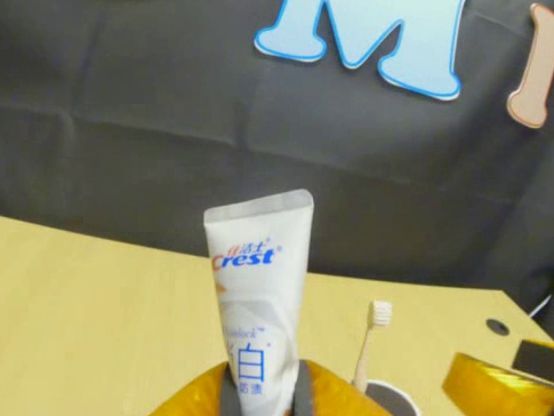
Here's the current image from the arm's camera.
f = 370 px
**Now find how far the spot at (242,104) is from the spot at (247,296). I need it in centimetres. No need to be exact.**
61 cm.

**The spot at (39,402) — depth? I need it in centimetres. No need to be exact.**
26 cm.

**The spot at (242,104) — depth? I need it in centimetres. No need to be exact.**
66 cm.

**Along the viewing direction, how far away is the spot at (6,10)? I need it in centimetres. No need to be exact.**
51 cm.

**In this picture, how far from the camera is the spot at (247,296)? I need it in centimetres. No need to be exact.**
10 cm.

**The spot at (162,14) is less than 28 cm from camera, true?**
No.

